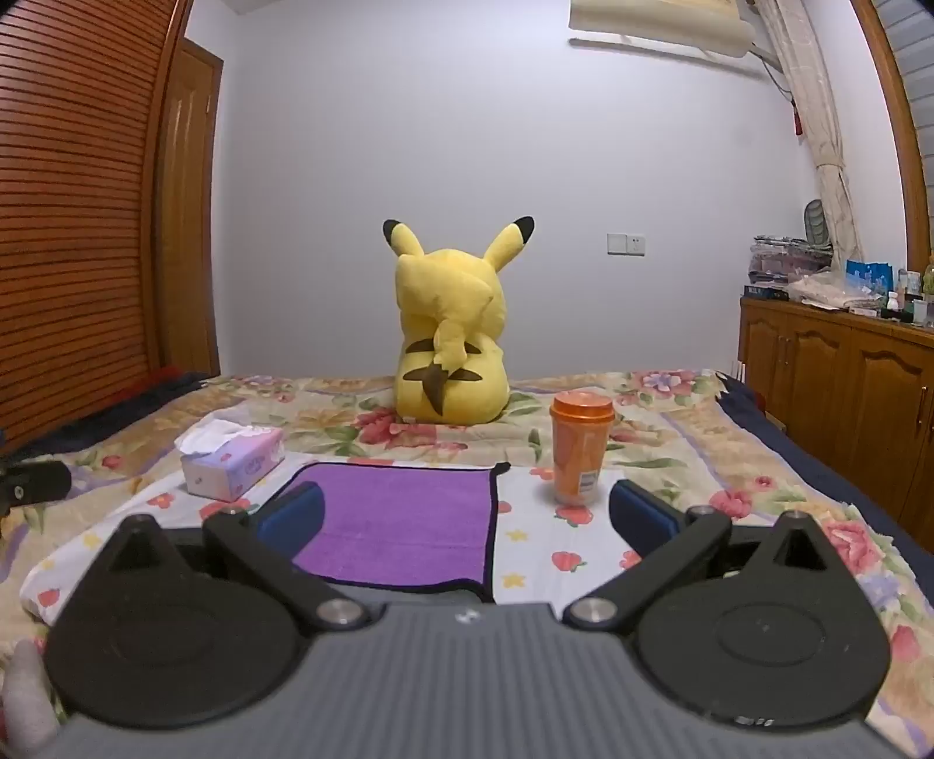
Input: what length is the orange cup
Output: 6 inches
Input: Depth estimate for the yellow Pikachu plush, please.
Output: 31 inches
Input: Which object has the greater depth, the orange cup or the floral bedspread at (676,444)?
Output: The floral bedspread
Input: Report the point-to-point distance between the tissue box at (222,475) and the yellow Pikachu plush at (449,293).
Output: 20 inches
